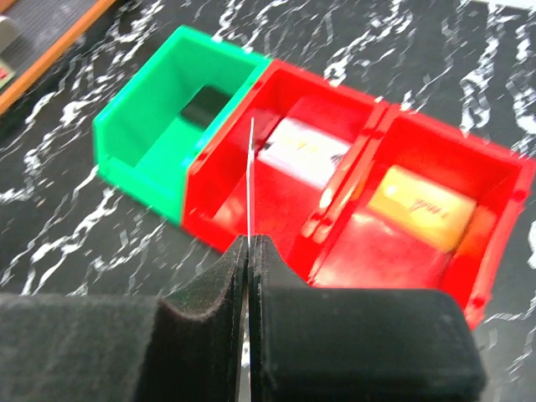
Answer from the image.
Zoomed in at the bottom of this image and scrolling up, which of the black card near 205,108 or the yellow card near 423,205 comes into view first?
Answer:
The yellow card
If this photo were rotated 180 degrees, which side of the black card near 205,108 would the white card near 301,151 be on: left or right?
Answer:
Left
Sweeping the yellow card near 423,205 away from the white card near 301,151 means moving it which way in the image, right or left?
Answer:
Right
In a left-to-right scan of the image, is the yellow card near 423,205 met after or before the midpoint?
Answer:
After
